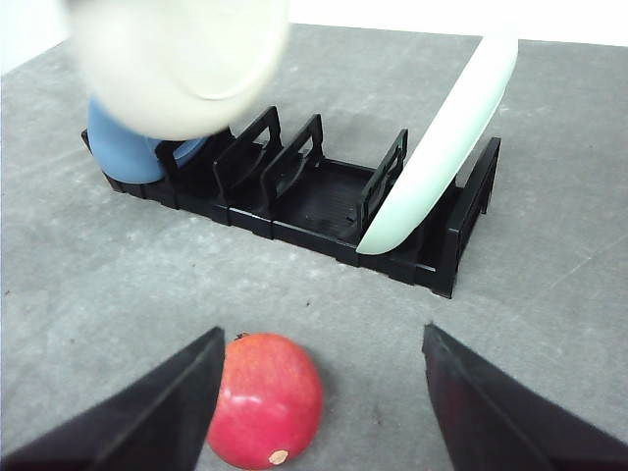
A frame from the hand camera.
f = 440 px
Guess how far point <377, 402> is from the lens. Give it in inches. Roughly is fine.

Point <377, 402> sits about 12 in away.

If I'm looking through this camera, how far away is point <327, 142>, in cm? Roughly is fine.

Somewhere near 53 cm.

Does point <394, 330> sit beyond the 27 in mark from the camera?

No.

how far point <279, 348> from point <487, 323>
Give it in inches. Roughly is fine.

About 7 in.

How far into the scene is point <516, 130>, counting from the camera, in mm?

It's 497 mm away.

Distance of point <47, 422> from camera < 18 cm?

No.

